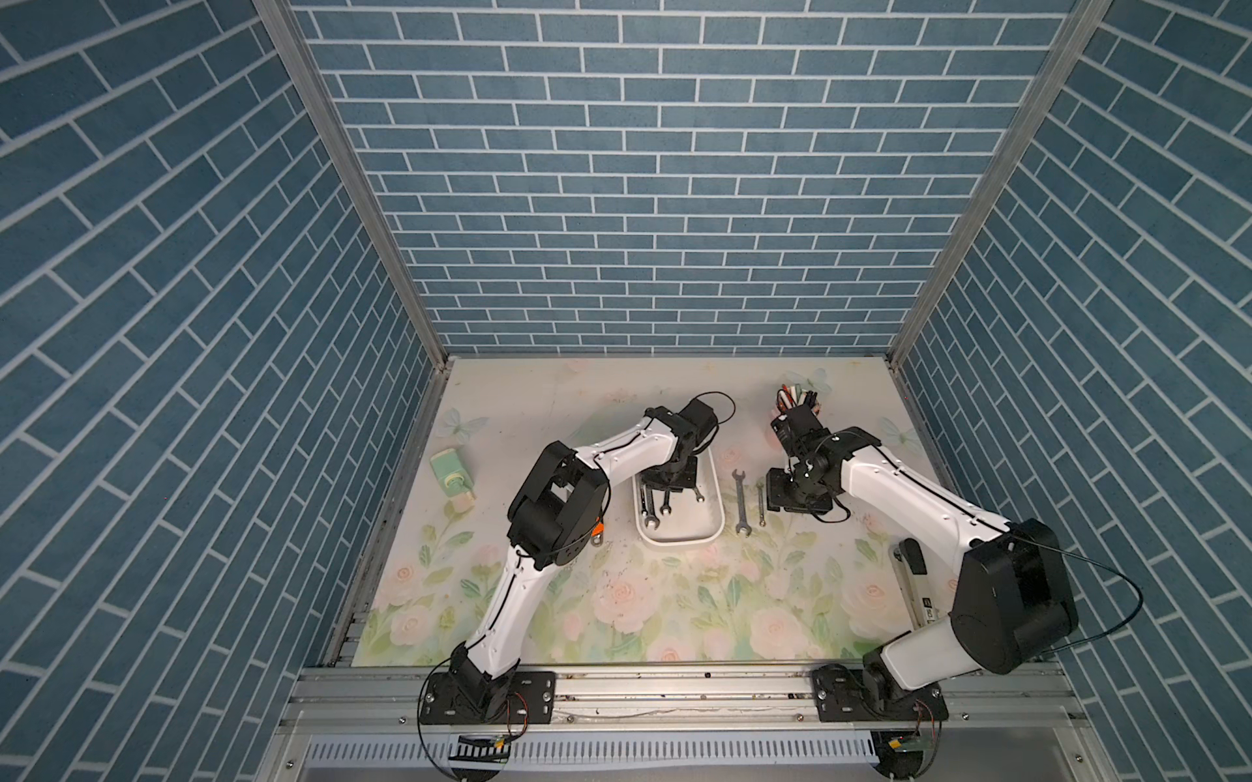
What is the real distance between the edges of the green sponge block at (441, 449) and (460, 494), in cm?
9.8
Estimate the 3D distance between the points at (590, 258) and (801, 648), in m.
0.856
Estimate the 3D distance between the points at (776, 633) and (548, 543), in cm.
47.7
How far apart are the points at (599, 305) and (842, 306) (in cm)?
58.5
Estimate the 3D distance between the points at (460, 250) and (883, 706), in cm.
111.4
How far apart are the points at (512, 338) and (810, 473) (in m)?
0.845
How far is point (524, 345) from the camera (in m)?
1.247
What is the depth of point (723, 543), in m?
0.921
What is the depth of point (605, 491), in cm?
57.4
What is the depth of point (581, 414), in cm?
111.5
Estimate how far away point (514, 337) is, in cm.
122.6
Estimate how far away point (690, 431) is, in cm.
75.7
